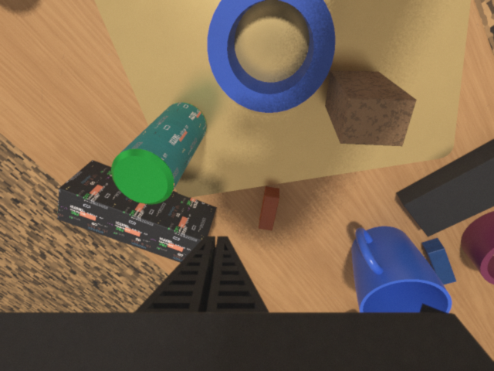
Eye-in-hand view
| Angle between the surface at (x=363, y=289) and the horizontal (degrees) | 88 |
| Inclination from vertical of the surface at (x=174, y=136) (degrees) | 0 |
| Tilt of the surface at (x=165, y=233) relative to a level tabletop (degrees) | 0 |
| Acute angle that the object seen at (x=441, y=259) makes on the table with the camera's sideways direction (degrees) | 59 |
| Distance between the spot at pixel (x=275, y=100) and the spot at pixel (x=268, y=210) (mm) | 153 |
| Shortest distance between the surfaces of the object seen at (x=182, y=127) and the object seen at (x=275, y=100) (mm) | 50 |
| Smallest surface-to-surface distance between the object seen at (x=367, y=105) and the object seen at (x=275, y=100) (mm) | 11 |
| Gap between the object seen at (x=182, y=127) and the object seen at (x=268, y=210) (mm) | 103 |
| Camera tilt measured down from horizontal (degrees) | 58 |
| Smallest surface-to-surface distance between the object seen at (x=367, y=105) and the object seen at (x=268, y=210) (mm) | 120 |
